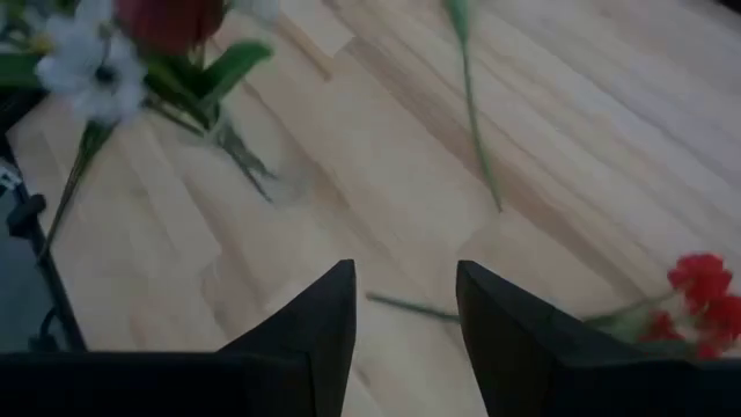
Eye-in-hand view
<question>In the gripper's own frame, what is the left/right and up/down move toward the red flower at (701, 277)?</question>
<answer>Right 9.6in, down 3.7in.</answer>
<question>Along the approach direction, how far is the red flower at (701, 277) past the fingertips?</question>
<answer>6.2in.</answer>
